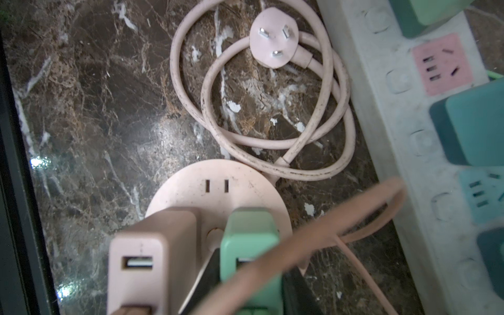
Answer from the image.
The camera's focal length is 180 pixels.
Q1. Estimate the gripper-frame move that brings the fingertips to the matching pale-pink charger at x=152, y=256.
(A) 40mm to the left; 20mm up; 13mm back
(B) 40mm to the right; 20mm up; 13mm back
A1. (A)

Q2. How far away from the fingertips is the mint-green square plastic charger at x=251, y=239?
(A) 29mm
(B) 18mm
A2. (A)

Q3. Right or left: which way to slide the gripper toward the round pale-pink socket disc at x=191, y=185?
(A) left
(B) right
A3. (A)

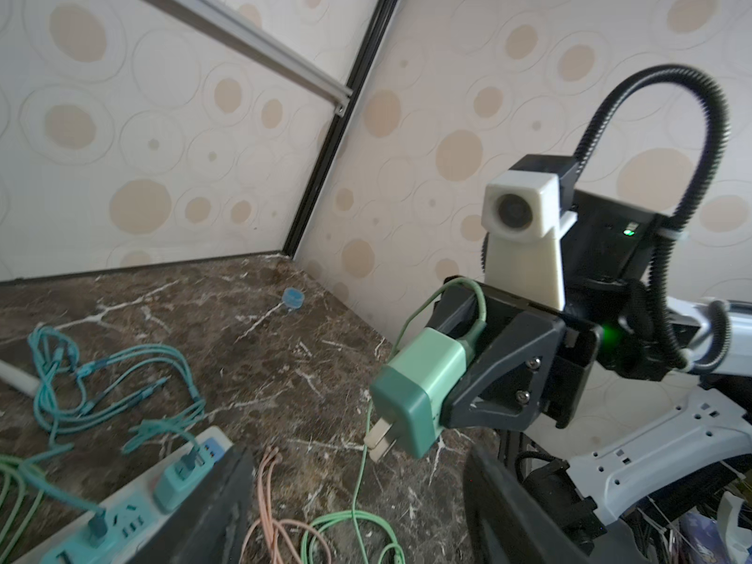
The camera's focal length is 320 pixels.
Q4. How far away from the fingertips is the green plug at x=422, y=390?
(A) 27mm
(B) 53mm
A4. (B)

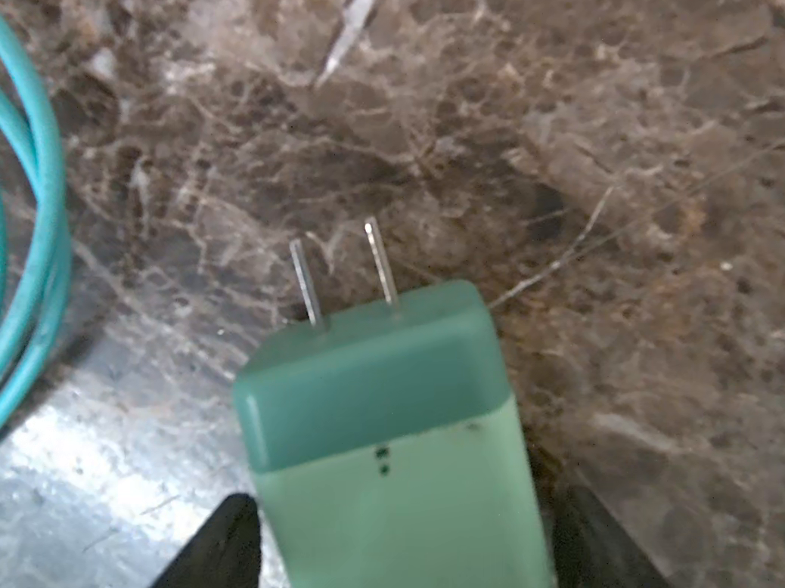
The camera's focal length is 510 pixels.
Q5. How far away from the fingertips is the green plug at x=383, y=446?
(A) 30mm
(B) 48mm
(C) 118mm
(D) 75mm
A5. (A)

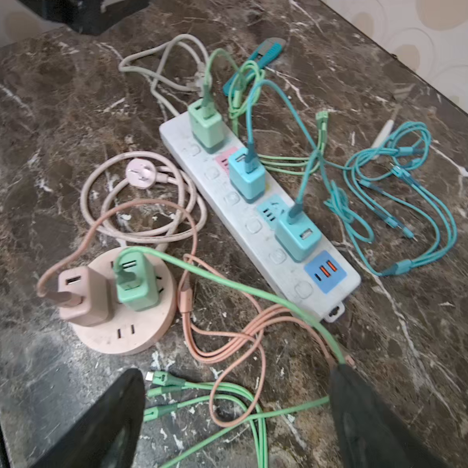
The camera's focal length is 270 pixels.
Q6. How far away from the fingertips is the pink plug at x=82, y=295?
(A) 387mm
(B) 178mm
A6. (B)

